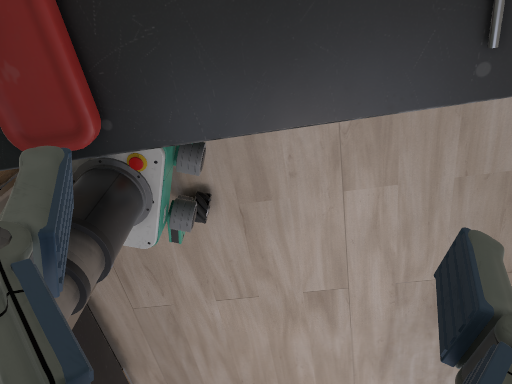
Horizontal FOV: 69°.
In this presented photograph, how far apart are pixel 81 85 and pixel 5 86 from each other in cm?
7.4

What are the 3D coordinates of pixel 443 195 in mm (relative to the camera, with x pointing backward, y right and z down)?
(-1344, 672, 13)

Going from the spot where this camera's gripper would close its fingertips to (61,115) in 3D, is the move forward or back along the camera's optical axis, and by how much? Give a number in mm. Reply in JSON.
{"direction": "forward", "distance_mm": 246}

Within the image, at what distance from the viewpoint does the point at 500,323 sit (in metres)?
0.09

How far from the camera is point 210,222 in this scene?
1436mm

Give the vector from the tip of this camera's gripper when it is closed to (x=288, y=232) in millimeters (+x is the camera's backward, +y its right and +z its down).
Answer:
(-1321, 122, 148)

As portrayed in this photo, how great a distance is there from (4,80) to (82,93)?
0.07m

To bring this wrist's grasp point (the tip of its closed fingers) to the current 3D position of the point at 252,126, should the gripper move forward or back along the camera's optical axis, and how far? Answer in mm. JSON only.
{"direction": "forward", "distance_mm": 269}

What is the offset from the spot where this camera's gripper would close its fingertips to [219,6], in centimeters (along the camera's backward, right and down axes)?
(-21.3, -3.7, -17.6)

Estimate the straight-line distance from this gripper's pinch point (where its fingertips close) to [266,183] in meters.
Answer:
1.22

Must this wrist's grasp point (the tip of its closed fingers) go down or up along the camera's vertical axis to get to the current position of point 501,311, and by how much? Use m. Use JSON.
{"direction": "down", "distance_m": 0.021}

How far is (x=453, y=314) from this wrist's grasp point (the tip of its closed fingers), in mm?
62

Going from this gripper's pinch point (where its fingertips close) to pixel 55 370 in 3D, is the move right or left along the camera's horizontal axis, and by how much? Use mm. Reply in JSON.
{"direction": "left", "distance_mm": 35}

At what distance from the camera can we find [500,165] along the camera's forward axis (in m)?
1.28

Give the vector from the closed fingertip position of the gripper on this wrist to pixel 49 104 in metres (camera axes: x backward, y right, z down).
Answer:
(-0.240, -0.206, -0.094)

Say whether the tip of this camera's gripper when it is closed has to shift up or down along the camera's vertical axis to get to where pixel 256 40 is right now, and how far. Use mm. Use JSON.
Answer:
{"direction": "up", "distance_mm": 151}

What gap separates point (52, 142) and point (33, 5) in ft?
0.42

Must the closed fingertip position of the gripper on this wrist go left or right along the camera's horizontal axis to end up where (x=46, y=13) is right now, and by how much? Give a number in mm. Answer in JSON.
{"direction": "left", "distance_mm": 184}

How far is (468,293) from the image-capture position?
0.327 feet

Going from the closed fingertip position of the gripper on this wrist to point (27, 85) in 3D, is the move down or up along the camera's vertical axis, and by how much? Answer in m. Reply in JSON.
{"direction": "up", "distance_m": 0.110}
